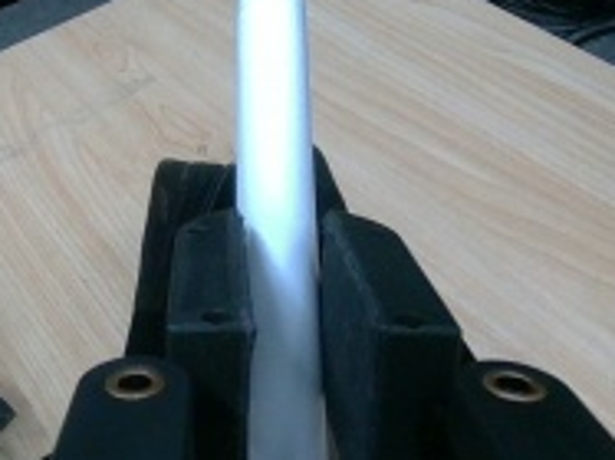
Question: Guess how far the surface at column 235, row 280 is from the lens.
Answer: Its depth is about 85 millimetres.

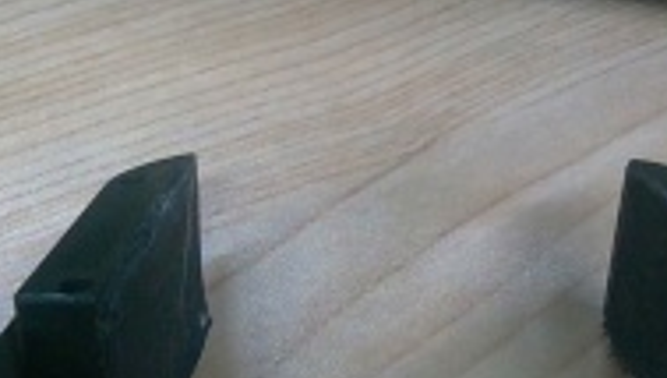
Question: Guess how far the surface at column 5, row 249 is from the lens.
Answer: Its depth is about 112 millimetres.

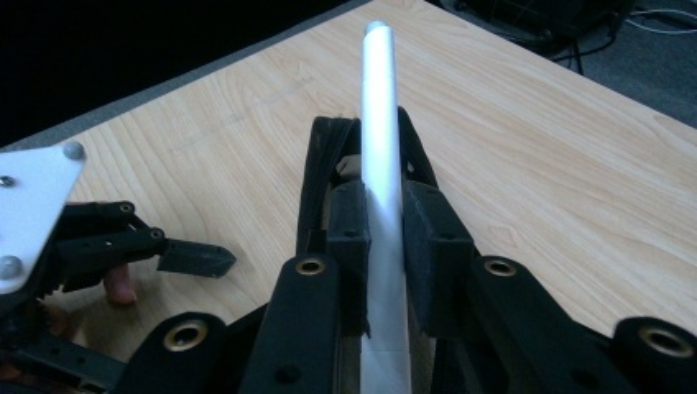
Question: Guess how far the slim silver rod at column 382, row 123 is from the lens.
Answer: Its depth is about 126 millimetres.

